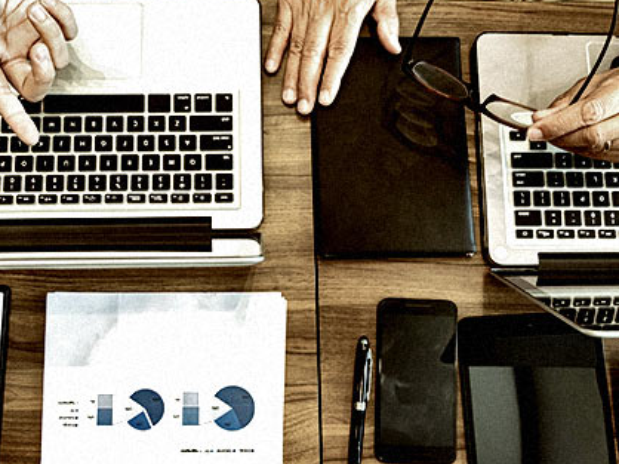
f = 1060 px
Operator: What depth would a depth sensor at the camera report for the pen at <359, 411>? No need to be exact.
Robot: 943 mm
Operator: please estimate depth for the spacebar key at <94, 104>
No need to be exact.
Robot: 963 mm
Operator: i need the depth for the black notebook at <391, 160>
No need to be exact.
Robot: 972 mm
